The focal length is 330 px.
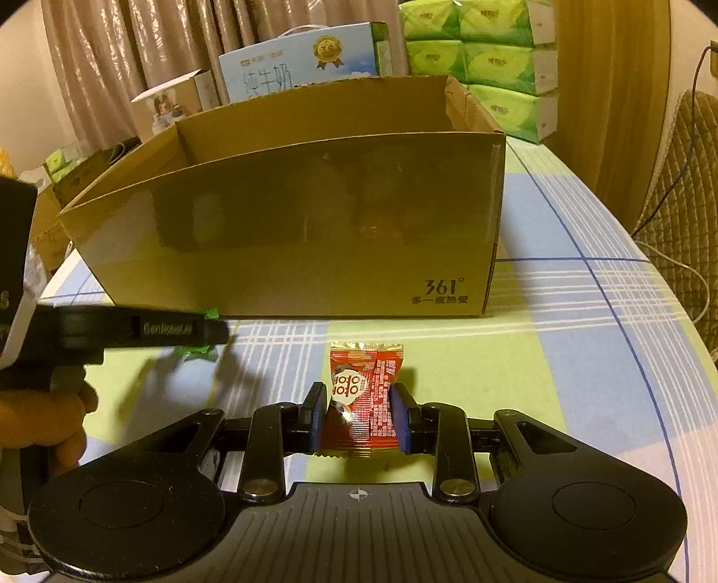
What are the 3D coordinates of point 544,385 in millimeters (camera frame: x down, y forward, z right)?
(46, 184, 115)

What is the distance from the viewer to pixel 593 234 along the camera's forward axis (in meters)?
0.28

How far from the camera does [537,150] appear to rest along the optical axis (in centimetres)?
42.5

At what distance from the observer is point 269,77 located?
0.45 metres

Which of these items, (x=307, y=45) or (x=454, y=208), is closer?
(x=454, y=208)

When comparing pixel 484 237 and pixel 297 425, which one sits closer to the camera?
pixel 297 425

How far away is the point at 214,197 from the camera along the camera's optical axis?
0.569 feet

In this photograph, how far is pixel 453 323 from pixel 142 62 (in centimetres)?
174.3

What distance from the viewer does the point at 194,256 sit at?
0.21 m

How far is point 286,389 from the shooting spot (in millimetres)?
210

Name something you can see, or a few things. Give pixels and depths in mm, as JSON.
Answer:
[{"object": "red snack packet", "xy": [364, 399], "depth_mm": 142}]

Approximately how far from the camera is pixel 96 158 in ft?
3.13

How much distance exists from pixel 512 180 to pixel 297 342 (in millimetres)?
322

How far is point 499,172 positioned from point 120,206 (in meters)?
0.24

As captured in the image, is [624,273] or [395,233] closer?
[395,233]

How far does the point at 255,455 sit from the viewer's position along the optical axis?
68mm

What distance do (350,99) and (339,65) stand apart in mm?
189

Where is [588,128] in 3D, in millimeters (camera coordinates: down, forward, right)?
(-409, 539, 512)
